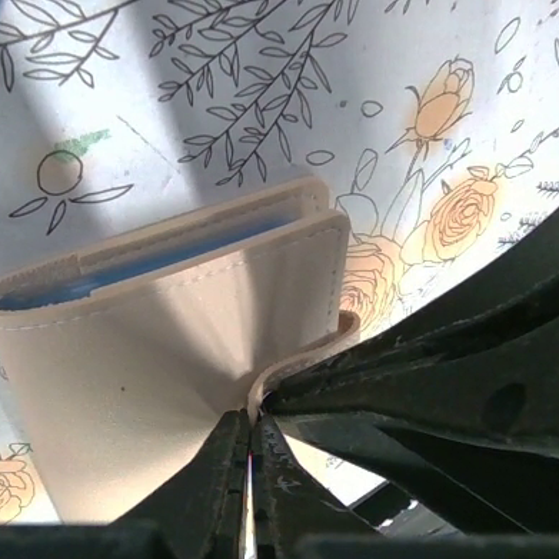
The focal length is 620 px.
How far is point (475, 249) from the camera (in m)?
0.187
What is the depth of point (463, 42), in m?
0.137
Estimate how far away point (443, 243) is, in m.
0.178
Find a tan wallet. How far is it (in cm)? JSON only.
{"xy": [149, 328], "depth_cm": 11.9}
